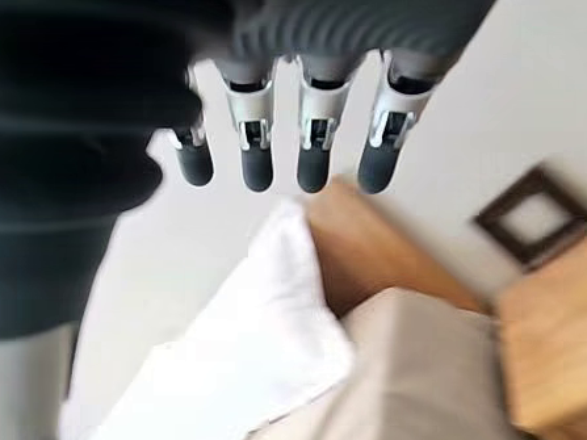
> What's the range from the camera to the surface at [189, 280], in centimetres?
91.4 centimetres
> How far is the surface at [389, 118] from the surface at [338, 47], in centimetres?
5.6 centimetres
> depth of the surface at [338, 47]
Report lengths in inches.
3.2 inches
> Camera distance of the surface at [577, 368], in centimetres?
48.0 centimetres
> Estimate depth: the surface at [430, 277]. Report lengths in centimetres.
73.9 centimetres
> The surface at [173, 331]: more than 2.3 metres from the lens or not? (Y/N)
N
